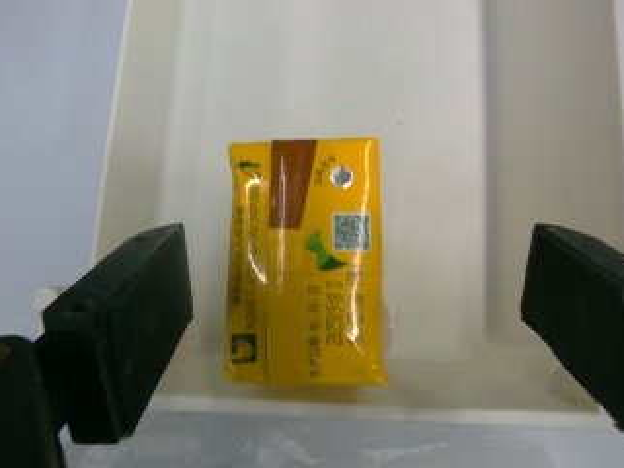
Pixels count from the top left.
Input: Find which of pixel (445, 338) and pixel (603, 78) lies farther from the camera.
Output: Pixel (445, 338)
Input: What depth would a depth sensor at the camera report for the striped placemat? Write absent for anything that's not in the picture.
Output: absent
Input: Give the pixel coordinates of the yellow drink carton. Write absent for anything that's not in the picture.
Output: (311, 283)
